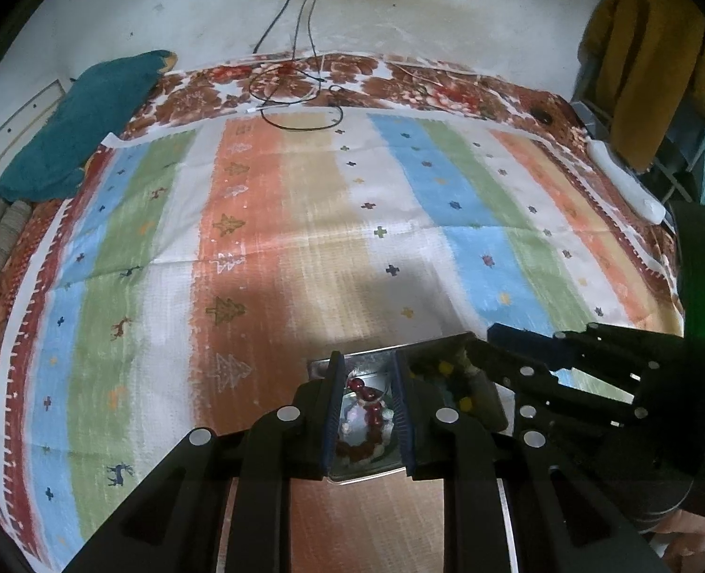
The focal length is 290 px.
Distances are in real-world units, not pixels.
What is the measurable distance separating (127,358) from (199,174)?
31.2 centimetres

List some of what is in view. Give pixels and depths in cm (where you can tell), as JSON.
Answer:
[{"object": "thin wire ring", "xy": [367, 373]}, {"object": "hanging yellow cloth", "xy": [645, 73]}, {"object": "bracelet", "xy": [362, 443]}, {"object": "striped rug", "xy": [286, 243], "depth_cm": 34.2}, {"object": "teal cushion", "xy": [79, 126]}, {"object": "white power strip", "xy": [625, 182]}]

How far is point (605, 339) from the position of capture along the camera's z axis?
114mm

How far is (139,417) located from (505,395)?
0.36 m

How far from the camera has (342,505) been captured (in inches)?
7.37

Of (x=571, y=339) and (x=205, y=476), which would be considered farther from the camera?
(x=571, y=339)

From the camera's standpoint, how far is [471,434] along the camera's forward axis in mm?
65

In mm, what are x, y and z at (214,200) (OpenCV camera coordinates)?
(-201, -124, 373)

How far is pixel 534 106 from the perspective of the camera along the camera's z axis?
2.523 ft

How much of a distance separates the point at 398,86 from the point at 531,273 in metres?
0.67

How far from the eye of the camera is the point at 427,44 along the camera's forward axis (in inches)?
28.00

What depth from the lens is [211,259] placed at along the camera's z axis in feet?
1.03

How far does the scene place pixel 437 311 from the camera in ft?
1.02

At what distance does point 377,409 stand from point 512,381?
14.9cm

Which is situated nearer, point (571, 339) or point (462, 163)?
point (571, 339)

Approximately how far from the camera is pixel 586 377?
0.884 ft

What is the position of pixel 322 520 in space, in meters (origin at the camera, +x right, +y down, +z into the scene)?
(-0.027, 0.189, 0.177)

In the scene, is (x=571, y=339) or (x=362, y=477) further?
(x=362, y=477)
